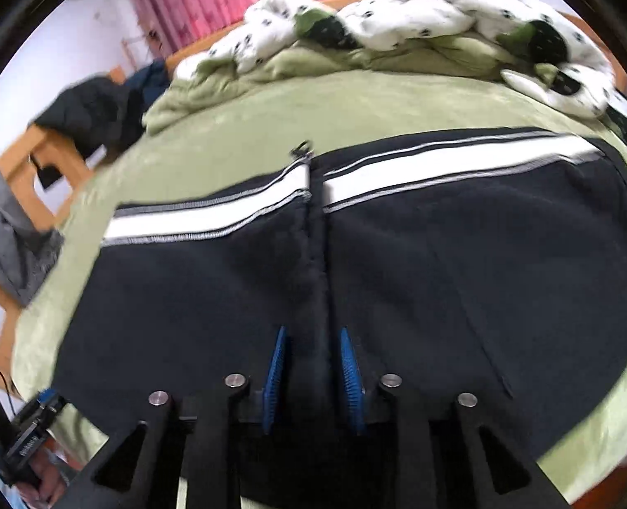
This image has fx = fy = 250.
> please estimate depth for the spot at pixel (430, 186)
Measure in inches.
7.1 in, roughly.
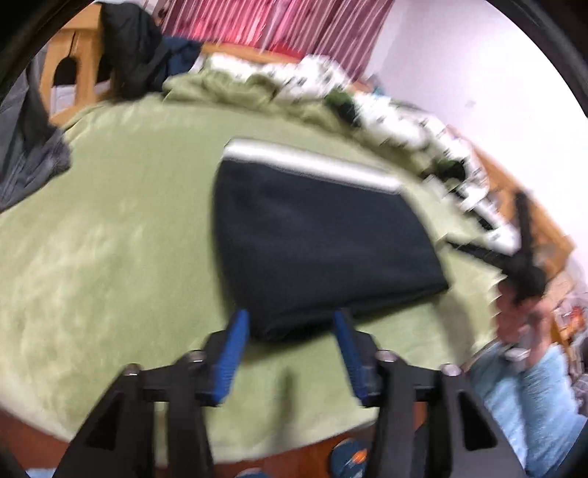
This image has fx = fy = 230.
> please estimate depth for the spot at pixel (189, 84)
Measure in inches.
23.2 in, roughly.
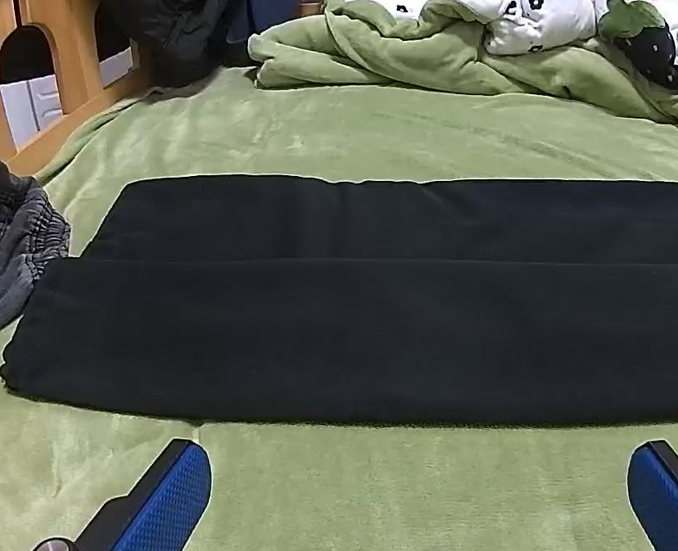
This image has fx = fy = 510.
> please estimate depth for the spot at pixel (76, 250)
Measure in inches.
19.0 in, roughly.
